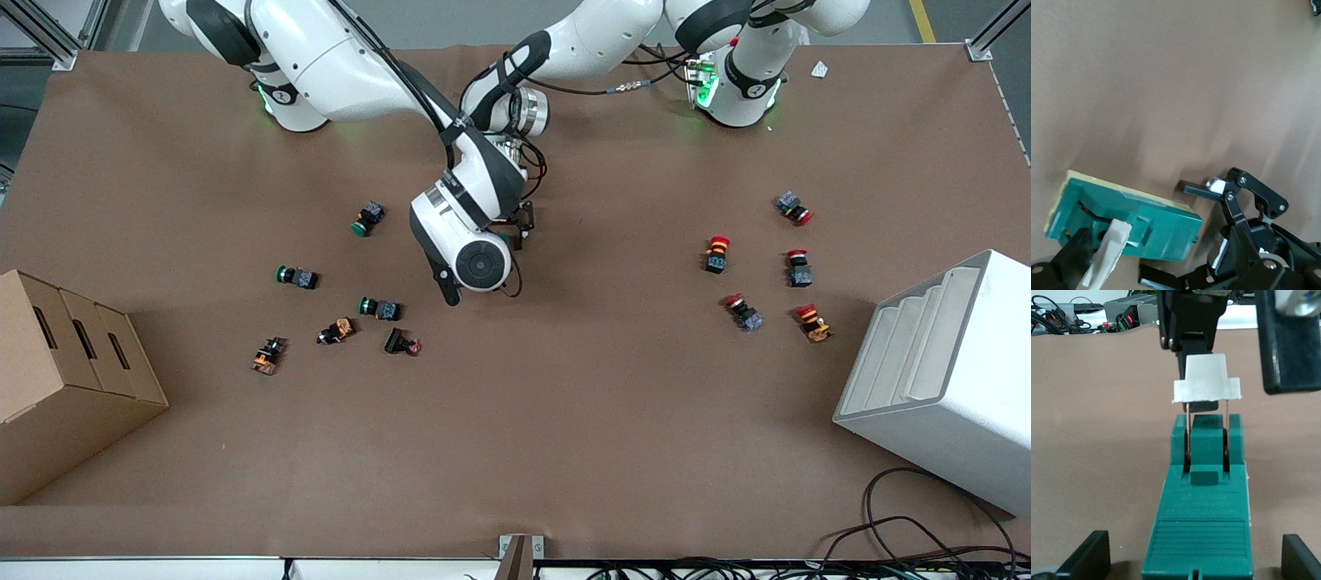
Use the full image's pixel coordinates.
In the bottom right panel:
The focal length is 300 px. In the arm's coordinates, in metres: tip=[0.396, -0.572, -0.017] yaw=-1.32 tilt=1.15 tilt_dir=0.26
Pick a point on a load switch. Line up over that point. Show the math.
Load switch: pixel (1199, 533)
Where the gripper would land: (1197, 548)
Error right in the image ~ 0.004 m
Error up in the image ~ -0.023 m (measured in the arm's xy plane; from this camera angle, the point appears above the landing spot)
Image right, in the arm's axes = (cos(yaw), sin(yaw)) = (cos(-1.32), sin(-1.32)) = (0.248, -0.969)
Image up, in the arm's axes = (-sin(yaw), cos(yaw)) = (0.969, 0.248)
Move = error right * image right + error up * image up = 0.004 * (0.248, -0.969) + (-0.023) * (0.969, 0.248) = (-0.021, -0.010) m
Target = tip + move = (0.396, -0.572) + (-0.021, -0.010) = (0.375, -0.582) m
Distance to move = sqrt((-0.021)**2 + (-0.010)**2) = 0.023 m
Lined up before the move (within 0.02 m)? 0.023 >= 0.02, so no
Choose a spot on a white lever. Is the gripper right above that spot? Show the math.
White lever: pixel (1207, 385)
Where the gripper would land: (1197, 548)
Error right in the image ~ 0.007 m
Error up in the image ~ 0.056 m
Image right, in the arm's axes = (cos(yaw), sin(yaw)) = (cos(-1.32), sin(-1.32)) = (0.248, -0.969)
Image up, in the arm's axes = (-sin(yaw), cos(yaw)) = (0.969, 0.248)
Move = error right * image right + error up * image up = 0.007 * (0.248, -0.969) + 0.056 * (0.969, 0.248) = (0.056, 0.007) m
Target = tip + move = (0.396, -0.572) + (0.056, 0.007) = (0.452, -0.565) m
Distance to move = sqrt(0.056**2 + 0.007**2) = 0.056 m
Lined up (within 0.02 m)? 0.056 >= 0.02, so no
